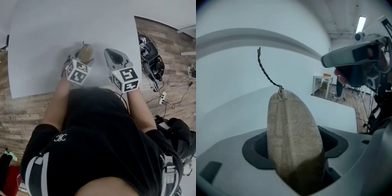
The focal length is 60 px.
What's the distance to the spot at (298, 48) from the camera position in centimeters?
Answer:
106.6 cm
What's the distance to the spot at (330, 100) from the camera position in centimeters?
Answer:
196.2 cm
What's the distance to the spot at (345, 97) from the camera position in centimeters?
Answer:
205.0 cm
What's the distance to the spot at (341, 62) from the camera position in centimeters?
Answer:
7.1 cm
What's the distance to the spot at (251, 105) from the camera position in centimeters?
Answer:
40.9 cm
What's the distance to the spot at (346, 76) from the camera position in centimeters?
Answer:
10.1 cm
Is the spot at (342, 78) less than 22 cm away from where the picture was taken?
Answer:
yes
